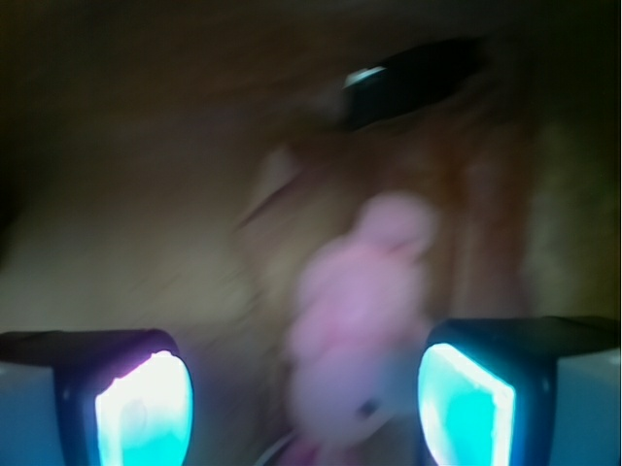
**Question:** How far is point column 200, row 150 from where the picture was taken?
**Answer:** approximately 12.2 centimeters

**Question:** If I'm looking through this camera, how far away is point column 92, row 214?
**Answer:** approximately 11.2 centimeters

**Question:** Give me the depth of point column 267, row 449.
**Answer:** approximately 10.6 centimeters

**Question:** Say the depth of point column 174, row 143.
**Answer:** approximately 11.9 centimeters

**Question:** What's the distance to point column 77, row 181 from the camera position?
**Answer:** approximately 11.1 centimeters

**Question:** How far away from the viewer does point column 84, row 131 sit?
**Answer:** approximately 11.0 centimeters

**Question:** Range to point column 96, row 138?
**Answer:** approximately 11.1 centimeters

